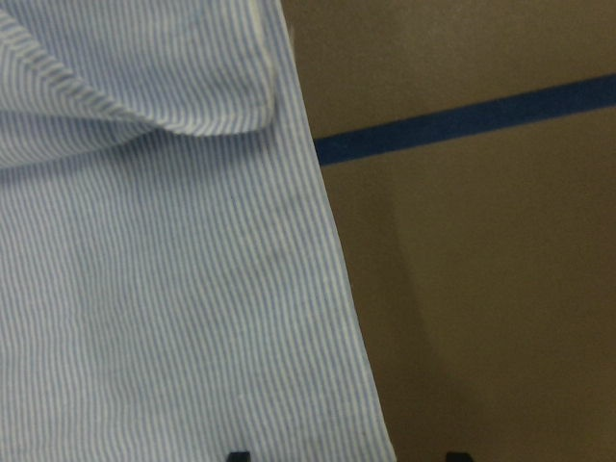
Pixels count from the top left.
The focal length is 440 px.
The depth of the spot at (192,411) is 0.16 m.
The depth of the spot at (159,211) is 0.16 m.
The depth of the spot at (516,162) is 0.15 m.
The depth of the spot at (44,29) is 0.16 m.
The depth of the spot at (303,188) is 0.15 m.
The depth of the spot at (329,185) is 0.16 m.
